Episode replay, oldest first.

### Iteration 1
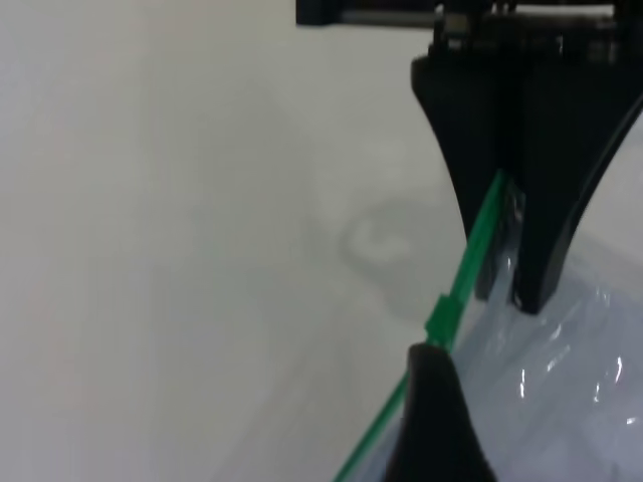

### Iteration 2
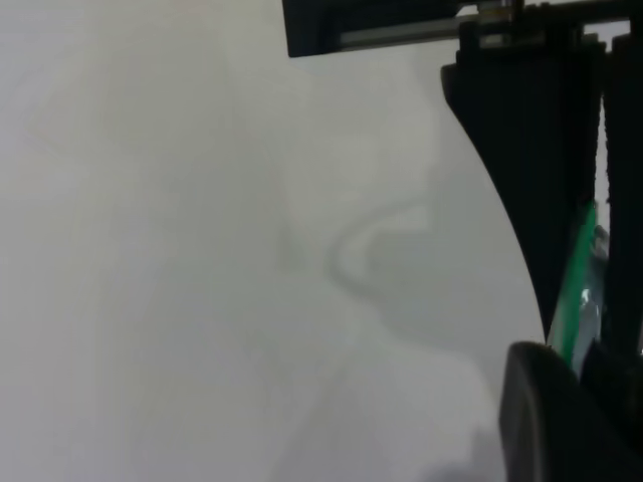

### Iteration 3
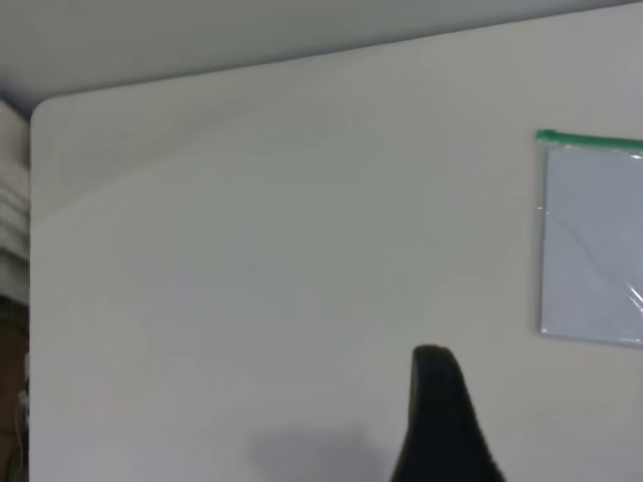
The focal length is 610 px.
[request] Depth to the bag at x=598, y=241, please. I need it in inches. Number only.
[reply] 26
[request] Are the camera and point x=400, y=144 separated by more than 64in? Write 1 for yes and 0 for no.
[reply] 0
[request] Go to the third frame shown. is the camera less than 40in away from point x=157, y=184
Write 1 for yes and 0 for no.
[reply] 1
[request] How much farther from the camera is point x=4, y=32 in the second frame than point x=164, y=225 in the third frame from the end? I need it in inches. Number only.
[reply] 3
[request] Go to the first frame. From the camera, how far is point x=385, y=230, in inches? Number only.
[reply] 15
